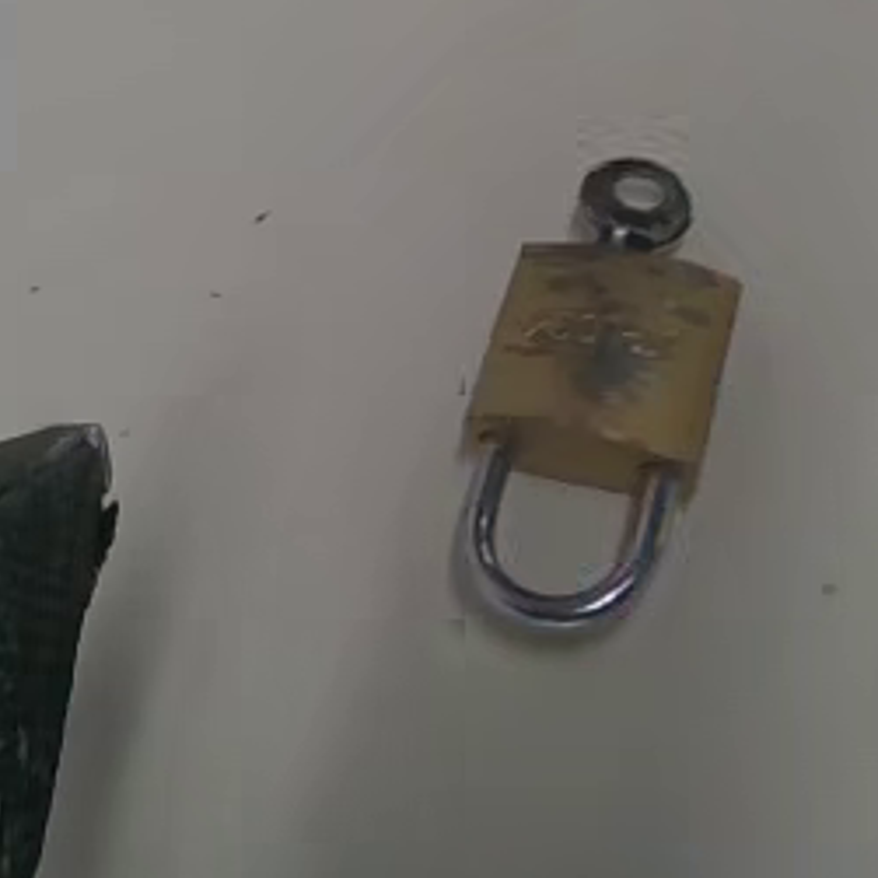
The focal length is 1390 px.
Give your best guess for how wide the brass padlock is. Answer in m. 0.022 m
